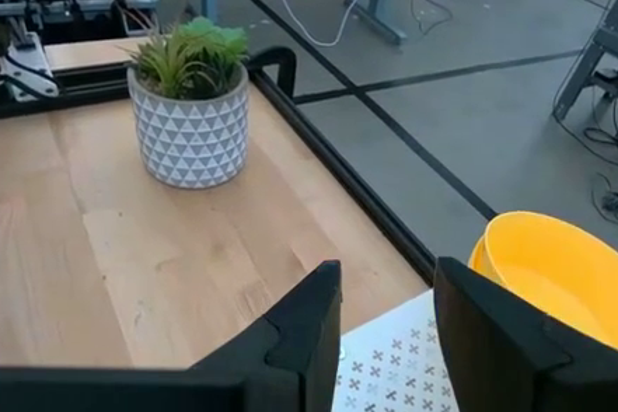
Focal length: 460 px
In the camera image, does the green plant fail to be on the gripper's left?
no
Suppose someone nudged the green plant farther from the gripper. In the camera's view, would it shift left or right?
left
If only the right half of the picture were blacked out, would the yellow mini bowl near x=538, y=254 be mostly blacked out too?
yes
